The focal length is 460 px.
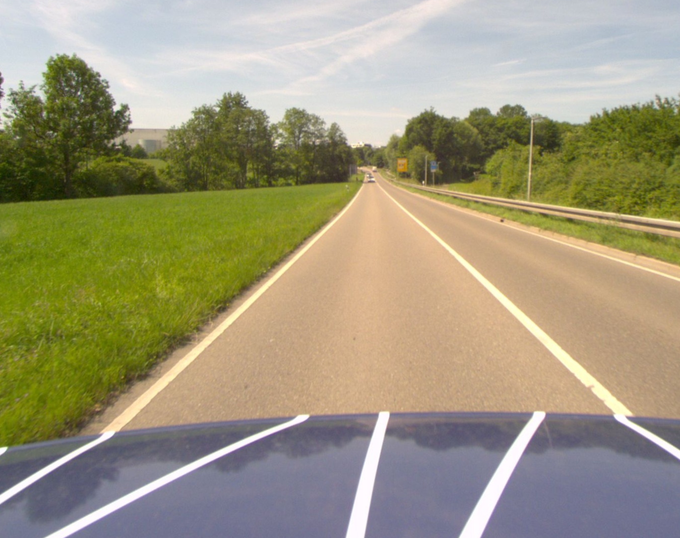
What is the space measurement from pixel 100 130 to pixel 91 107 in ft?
9.98

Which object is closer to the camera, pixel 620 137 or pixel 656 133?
pixel 656 133

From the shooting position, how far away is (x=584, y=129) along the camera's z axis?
24121 millimetres

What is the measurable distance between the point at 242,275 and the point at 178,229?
10590 mm

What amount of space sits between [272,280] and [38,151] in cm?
5594

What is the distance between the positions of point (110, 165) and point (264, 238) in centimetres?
5908

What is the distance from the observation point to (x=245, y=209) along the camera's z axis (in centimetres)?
2763

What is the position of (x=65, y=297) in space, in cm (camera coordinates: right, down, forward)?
(-360, 31, 668)

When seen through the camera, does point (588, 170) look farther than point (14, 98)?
No

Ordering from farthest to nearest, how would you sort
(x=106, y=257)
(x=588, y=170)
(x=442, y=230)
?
(x=588, y=170) → (x=442, y=230) → (x=106, y=257)

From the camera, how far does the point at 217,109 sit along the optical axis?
78.0m

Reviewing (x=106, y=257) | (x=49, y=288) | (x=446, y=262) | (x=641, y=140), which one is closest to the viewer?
(x=49, y=288)

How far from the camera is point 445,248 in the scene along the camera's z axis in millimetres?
10897

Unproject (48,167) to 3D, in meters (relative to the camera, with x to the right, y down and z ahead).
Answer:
(-33.45, -12.06, 55.61)

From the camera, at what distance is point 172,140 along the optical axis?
249 ft

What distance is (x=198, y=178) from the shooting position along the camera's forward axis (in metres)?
75.8

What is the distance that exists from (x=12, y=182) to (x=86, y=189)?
8952 millimetres

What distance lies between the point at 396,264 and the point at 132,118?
5821 cm

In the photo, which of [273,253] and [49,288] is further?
[273,253]

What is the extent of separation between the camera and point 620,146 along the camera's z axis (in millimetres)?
19255

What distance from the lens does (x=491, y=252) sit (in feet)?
33.6

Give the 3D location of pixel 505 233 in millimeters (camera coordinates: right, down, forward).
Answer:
(5224, -1096, 13993)

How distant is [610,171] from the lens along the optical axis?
60.0ft
